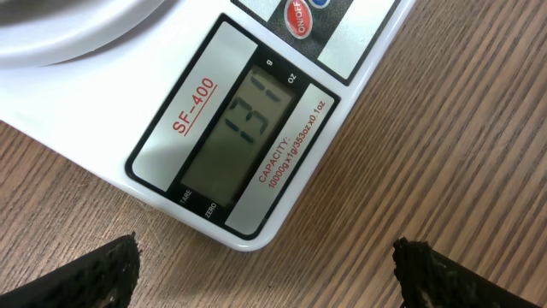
Measured end to end, the display at pixel x=217, y=174 is approximately 5 cm.
The display at pixel x=217, y=174 has a depth from the camera of 10 cm.
From the image, the width of the display at pixel x=217, y=174 is estimated at 2 cm.
